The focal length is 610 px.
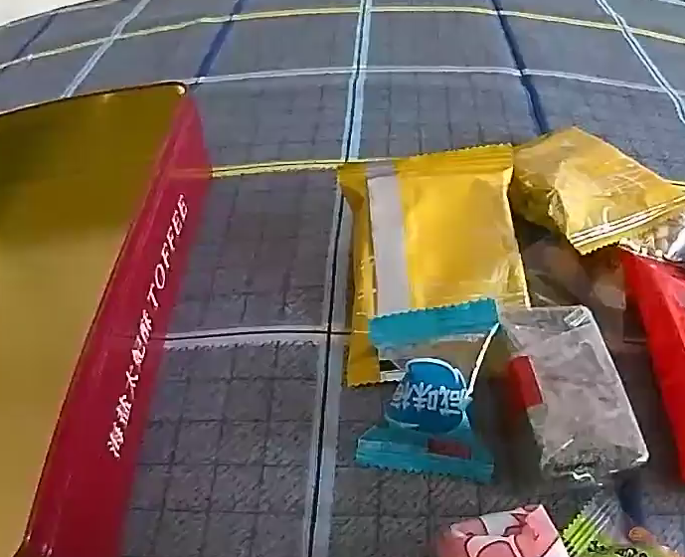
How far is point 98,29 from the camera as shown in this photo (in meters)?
0.490

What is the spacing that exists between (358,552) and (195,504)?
0.056 metres

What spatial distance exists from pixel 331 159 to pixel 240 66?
137 millimetres

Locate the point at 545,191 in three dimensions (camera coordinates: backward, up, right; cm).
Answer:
(-23.8, 3.8, 8.1)

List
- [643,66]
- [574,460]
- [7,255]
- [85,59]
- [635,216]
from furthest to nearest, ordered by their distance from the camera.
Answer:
[85,59] > [643,66] > [7,255] > [635,216] > [574,460]

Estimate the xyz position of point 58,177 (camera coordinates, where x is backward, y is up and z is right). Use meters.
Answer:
(-0.313, 0.063, -0.155)

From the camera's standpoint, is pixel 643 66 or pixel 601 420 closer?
pixel 601 420

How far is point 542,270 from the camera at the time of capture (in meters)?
0.237

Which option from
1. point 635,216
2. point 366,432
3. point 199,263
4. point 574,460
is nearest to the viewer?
point 574,460

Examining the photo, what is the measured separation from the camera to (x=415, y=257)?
22.9 centimetres

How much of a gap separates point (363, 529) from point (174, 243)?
13.9 centimetres

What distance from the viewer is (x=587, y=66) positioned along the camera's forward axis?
0.382 m

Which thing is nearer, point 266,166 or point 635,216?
point 635,216

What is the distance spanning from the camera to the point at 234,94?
0.367 meters

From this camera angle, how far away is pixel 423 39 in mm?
409

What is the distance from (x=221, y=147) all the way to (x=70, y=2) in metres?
0.906

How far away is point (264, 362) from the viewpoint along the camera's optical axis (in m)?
0.223

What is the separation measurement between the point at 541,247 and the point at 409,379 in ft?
0.311

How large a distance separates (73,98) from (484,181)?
20.4 centimetres

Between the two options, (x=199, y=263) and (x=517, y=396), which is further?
(x=199, y=263)

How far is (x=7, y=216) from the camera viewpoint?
0.306 metres

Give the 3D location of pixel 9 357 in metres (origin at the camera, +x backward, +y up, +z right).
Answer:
(-0.237, -0.028, -0.144)

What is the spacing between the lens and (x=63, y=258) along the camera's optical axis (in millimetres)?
277
